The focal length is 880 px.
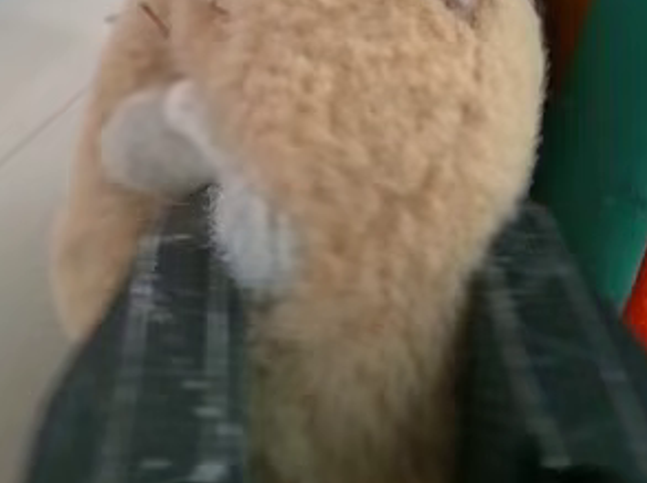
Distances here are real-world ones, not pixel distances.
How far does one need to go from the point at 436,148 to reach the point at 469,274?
1.1 centimetres

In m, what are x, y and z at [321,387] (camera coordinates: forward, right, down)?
(0.073, 0.000, 0.012)

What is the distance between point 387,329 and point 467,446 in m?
0.012

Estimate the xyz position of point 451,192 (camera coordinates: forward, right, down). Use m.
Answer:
(0.073, 0.010, -0.004)

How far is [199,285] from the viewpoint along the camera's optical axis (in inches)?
2.80

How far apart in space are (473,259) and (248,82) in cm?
2.4

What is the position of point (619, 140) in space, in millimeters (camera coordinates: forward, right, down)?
(91, 30, -11)

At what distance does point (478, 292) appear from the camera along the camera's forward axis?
0.074 m

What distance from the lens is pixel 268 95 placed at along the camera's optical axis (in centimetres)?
7.3

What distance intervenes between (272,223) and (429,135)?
1.5 centimetres

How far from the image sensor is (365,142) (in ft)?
0.235

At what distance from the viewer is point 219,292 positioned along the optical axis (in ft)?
0.231

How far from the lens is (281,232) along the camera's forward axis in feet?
0.233

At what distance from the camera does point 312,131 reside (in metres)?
0.071

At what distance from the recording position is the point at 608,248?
0.094 metres

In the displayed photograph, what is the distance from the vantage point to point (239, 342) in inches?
2.66

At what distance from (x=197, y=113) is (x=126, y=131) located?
0.014 meters
